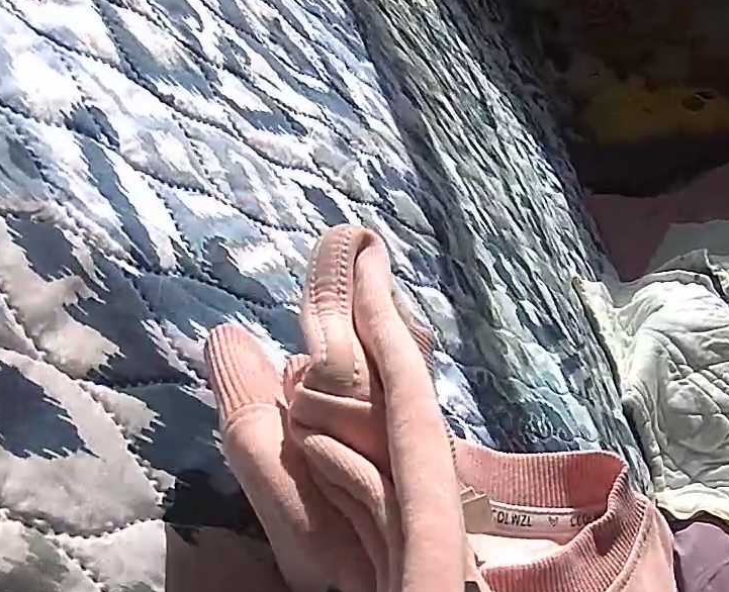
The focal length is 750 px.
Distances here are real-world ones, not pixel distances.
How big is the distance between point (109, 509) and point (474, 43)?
1.12 m

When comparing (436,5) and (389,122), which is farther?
(436,5)

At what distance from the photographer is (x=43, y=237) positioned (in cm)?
20.4

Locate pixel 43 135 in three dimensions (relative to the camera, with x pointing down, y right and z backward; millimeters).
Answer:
(-54, -101, -222)

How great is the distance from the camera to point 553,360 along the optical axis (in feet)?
2.14

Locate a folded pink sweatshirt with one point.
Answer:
[392, 480]

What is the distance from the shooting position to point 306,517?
175mm

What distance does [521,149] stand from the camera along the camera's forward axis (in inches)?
42.76

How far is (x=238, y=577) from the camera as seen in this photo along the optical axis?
0.21 metres

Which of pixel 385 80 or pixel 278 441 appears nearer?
pixel 278 441

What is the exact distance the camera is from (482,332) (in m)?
0.53

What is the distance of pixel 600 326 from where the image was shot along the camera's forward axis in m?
0.91

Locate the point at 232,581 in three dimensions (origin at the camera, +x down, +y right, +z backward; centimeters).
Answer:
(8.2, -3.9, -20.6)

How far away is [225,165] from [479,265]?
307mm

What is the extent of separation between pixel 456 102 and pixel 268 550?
26.79 inches

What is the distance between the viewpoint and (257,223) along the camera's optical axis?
1.039 feet

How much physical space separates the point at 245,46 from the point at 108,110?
0.14 meters

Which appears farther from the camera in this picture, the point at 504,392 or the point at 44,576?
the point at 504,392
